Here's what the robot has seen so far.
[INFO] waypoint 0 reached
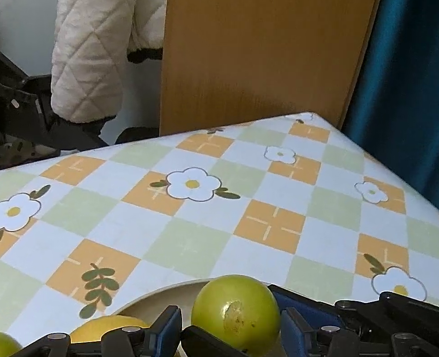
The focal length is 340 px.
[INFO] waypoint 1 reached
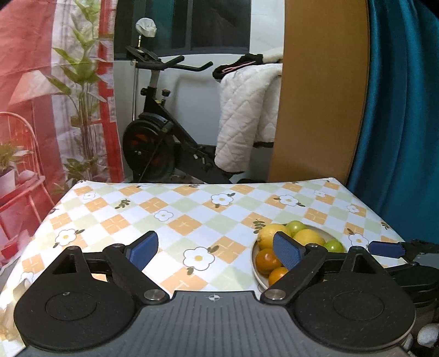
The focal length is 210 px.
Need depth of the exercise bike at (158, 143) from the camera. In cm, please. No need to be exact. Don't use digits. one hundred twenty-six centimetres
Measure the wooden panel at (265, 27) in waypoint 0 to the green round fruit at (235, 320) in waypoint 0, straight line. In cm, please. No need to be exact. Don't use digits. forty-five centimetres
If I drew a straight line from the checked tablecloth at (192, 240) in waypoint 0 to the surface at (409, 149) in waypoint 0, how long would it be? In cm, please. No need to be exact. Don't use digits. forty-one centimetres
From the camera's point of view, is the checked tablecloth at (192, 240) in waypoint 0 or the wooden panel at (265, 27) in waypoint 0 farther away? the wooden panel
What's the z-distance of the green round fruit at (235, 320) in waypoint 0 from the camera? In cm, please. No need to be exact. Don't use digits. fourteen centimetres
